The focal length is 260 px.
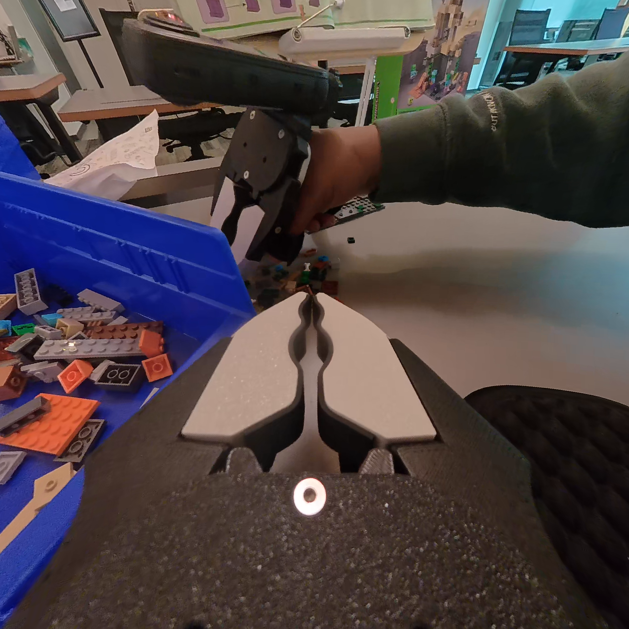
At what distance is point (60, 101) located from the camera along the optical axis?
121.54 inches

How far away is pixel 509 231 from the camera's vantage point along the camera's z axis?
0.324 meters

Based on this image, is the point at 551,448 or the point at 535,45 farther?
the point at 535,45

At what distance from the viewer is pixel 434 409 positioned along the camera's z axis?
0.232ft

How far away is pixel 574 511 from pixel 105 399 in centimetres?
27.0

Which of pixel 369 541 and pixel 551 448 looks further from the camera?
pixel 551 448

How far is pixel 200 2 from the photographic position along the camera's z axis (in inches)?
11.02

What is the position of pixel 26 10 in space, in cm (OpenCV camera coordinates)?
(-328.1, -346.4, 300.6)

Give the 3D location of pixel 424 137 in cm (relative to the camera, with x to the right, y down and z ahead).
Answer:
(8.7, -14.1, 20.9)

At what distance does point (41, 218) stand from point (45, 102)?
1.712 meters

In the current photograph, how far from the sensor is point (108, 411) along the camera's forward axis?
17.5 centimetres

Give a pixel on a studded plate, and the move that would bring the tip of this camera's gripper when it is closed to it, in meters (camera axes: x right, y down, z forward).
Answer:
(359, 207), offset (0.063, -0.139, 0.223)

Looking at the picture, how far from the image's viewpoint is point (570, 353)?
0.660 feet

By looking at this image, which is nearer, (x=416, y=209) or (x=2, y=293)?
(x=2, y=293)

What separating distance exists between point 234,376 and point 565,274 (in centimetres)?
33.8

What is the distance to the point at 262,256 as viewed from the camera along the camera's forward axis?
0.725ft

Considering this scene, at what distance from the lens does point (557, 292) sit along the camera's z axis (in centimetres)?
24.8

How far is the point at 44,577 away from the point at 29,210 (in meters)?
0.281
